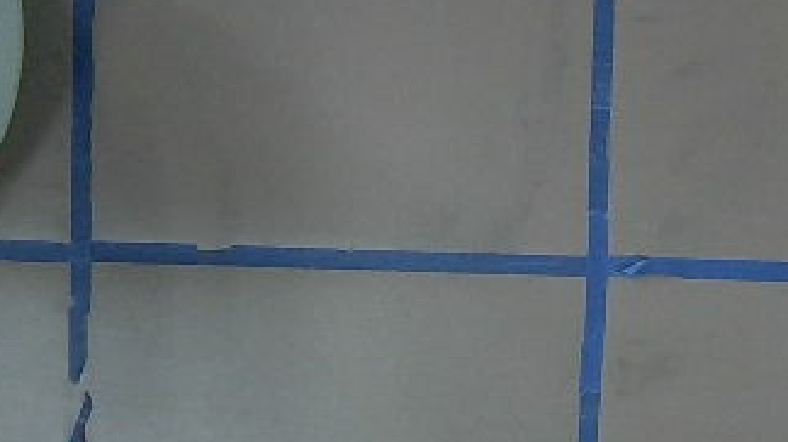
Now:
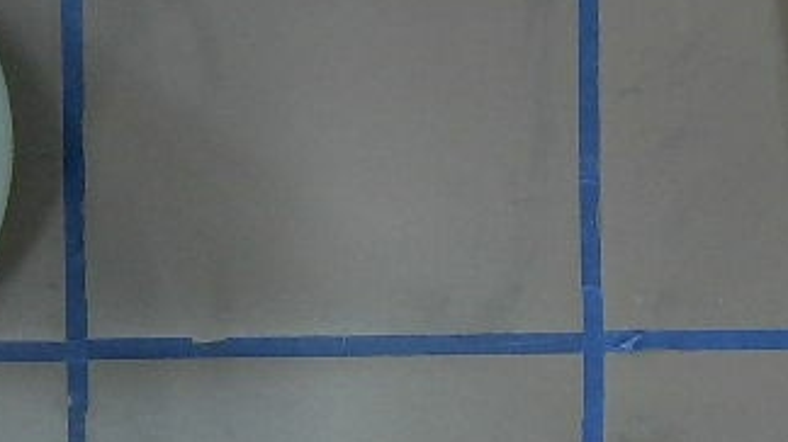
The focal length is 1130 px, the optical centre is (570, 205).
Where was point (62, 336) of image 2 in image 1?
[65, 237]
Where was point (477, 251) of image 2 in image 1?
[486, 171]
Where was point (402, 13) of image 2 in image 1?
out of view
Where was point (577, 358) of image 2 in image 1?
[580, 281]
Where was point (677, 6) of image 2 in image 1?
out of view
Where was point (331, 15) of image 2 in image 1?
out of view
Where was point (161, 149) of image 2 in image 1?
[172, 54]
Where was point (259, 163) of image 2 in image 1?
[270, 73]
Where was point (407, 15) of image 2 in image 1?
out of view
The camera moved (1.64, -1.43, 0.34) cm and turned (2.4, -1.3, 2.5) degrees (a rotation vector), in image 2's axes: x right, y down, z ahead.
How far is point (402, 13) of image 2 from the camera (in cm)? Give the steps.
In image 1: out of view, so can't triangulate
Estimated depth ≈ 53.4 cm
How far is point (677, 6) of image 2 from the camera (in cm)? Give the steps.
In image 1: out of view, so can't triangulate
Estimated depth ≈ 53.6 cm
